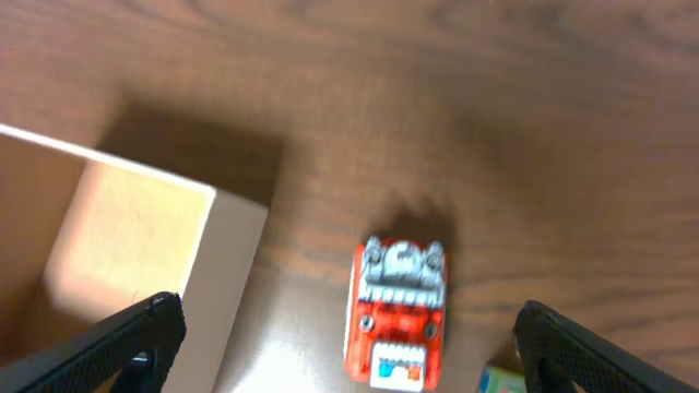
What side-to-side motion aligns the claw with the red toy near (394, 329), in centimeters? right: 2.9 cm
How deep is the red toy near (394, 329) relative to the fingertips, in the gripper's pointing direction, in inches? about 3.7 in
